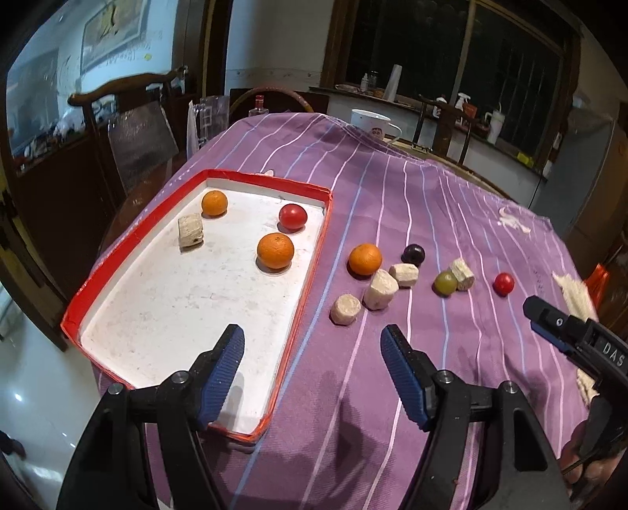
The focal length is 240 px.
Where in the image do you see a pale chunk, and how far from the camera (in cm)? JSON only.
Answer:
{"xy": [346, 308], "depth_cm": 20.1}

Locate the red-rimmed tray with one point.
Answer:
(309, 252)

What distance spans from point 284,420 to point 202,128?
2.140 feet

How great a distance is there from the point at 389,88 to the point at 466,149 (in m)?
0.670

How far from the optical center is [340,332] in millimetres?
201

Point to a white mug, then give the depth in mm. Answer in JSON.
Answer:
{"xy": [371, 121], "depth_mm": 506}

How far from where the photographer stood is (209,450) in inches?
4.59

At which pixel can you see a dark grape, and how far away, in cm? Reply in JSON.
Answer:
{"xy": [413, 254], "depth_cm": 26.8}

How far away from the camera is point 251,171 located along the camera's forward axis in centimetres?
39.6

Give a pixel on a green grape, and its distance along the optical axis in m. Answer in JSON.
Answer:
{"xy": [445, 282], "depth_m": 0.239}

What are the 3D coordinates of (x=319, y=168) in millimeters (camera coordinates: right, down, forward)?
(11, -168, 404)

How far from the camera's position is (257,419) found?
0.140 metres

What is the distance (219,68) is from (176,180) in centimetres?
154.3

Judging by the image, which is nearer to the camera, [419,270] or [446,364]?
[446,364]

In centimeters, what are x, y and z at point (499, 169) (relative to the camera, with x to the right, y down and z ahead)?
(136.7, -69.4, 127.9)

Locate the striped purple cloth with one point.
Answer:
(393, 392)

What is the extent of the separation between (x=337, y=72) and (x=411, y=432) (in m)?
1.885

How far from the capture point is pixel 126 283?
199 millimetres

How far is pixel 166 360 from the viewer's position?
156 millimetres

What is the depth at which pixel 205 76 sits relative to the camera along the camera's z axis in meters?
1.141

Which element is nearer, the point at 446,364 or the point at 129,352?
the point at 129,352

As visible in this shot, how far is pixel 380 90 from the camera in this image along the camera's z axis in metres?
1.319

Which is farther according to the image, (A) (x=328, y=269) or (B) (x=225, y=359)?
(A) (x=328, y=269)
